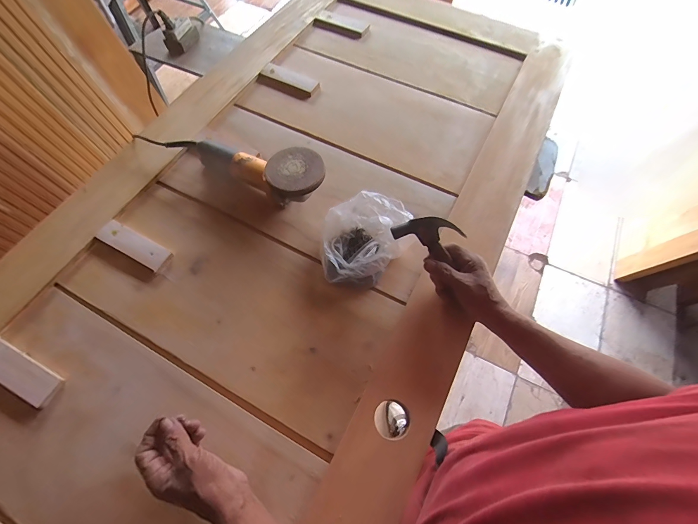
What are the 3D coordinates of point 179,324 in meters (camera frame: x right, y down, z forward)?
(-0.291, 0.107, 0.547)

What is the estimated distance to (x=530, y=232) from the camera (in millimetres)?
1645

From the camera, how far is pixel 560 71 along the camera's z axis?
2.686ft

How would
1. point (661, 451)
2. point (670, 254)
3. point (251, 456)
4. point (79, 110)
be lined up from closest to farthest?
point (661, 451), point (251, 456), point (79, 110), point (670, 254)

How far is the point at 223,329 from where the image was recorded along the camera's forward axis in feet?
1.780

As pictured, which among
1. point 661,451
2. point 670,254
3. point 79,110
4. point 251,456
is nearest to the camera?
point 661,451

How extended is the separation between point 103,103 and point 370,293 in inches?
50.49

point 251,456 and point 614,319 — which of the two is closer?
point 251,456

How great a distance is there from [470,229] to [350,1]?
0.789 metres

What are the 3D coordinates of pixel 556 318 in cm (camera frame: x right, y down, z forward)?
(94.4, 25.9, 145.2)

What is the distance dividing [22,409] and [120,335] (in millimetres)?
158

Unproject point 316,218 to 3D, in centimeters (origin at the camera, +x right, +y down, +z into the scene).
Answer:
(-6.4, -8.6, 63.3)

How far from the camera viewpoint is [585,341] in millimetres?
1428

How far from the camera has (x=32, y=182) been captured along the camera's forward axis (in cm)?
106.5

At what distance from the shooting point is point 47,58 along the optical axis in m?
0.992

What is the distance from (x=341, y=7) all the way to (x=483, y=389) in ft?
4.846

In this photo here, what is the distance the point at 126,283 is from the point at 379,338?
462 mm

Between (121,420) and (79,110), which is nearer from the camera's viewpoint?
(121,420)

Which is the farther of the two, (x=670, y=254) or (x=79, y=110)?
(x=670, y=254)

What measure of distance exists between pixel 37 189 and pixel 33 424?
38.29 inches

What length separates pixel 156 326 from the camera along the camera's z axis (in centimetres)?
54.5

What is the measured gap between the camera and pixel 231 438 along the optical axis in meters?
0.474

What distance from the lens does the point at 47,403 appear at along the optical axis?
1.598 feet
